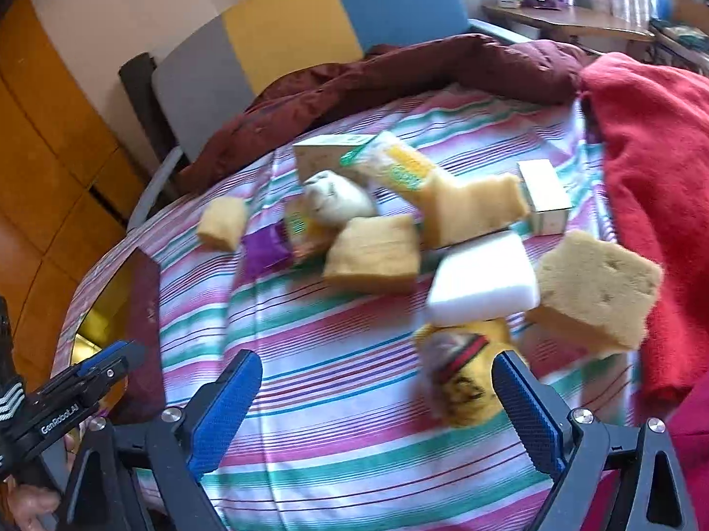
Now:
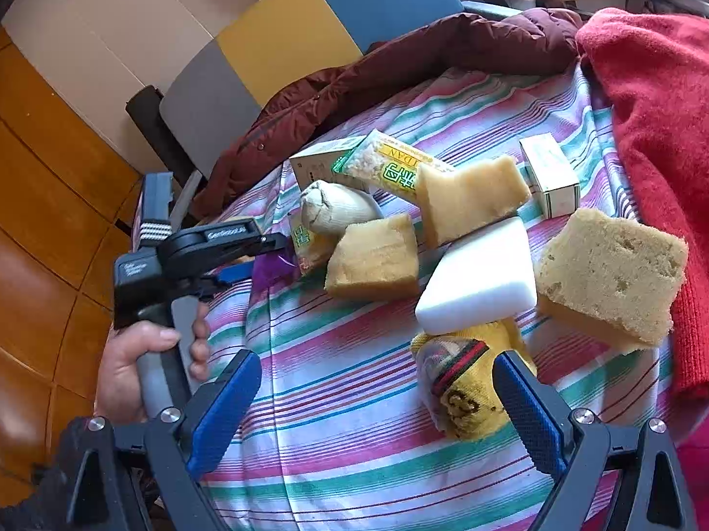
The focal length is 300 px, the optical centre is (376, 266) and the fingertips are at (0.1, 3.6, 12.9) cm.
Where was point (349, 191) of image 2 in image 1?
[353, 185]
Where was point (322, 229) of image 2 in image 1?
[325, 219]
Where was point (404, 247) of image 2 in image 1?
[406, 245]
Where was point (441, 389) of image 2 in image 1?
[447, 376]
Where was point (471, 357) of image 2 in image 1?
[476, 348]
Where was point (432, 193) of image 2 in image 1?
[441, 199]
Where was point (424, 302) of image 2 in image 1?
[436, 296]
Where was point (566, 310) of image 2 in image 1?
[556, 315]
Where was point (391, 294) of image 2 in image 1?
[389, 288]
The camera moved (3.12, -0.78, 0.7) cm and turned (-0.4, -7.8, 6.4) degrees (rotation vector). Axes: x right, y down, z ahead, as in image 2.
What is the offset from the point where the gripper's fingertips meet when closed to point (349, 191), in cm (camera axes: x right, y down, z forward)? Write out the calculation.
Same point in image 1: (353, 185)
Lens distortion: small
Corrected for the turn = (353, 185) rotated by (0.4, 7.8, -6.4) degrees = (385, 184)
Disparity in x = 385 - 349 = 36 px
Pixels from centre = 385 - 376 = 9 px
Depth = (focal length * move right - pixels from centre * move ahead) / disparity = (300 * 3.12 - 9 * 0.7) / 36 = (936 - 6.3) / 36 = 929.7 / 36 = 25.8 cm
Right of the camera ~ -2.4 cm
Down from the camera ~ -6.6 cm
From the fingertips = (right, down, depth) - fingertips = (-2.4, -6.6, 25.8) - (0.1, 3.6, 12.9) = (-2.5, -10.2, 12.9) cm
Would closing now pinch that exact spot? no
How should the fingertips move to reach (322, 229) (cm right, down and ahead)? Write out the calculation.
Same point in image 1: (325, 219)
Lens distortion: small
Corrected for the turn = (325, 219) rotated by (0.4, 7.8, -6.4) degrees = (361, 221)
Disparity in x = 361 - 322 = 39 px
Pixels from centre = 361 - 376 = -15 px
Depth = (focal length * move right - pixels from centre * move ahead) / disparity = (300 * 3.12 - (-15) * 0.7) / 39 = (936 - (-10.5)) / 39 = 946.5 / 39 = 24.3 cm
Right of the camera = (x - centre x) * depth / focal length = (322 - 376) * 24.3 / 300 = -4.4 cm
Down from the camera = (y - centre y) * depth / focal length = (229 - 266) * 24.3 / 300 = -3.0 cm
From the fingertips = (right, down, depth) - fingertips = (-4.4, -3.0, 24.3) - (0.1, 3.6, 12.9) = (-4.5, -6.6, 11.4) cm
Would closing now pinch that exact spot? no
